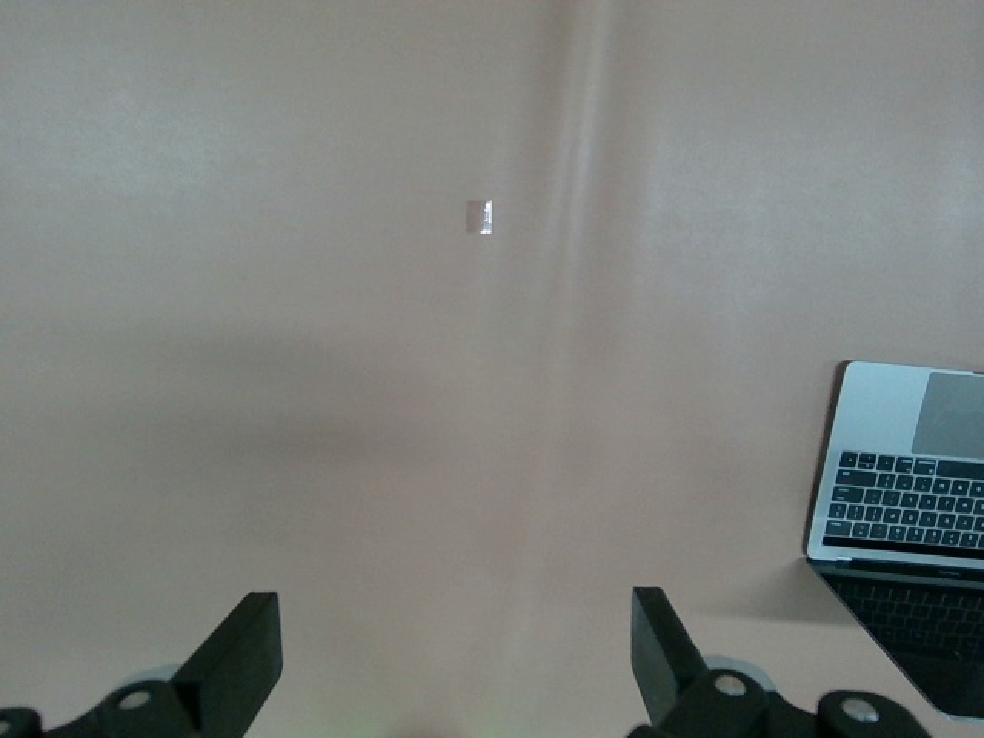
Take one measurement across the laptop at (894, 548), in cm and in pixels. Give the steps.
True size ≈ 27.0 cm
Edges: (894, 365), (894, 661)
Apparent size = 661 − 365 = 296 px
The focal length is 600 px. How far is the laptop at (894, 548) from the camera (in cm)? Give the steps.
Distance from the camera = focal length × true size / apparent size = 600 × 27.0 / 296 = 54.7 cm
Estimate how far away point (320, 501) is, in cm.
62.1
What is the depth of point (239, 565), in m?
0.636
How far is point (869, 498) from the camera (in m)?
0.603
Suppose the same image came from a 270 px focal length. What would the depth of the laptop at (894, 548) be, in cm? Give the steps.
Distance from the camera = focal length × true size / apparent size = 270 × 27.0 / 296 = 24.6 cm
